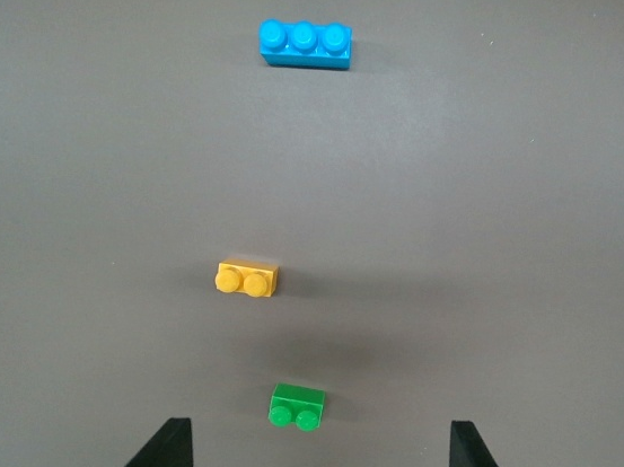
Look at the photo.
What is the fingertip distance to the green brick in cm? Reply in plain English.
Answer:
The distance separating the green brick from the fingertips is 38.1 cm.
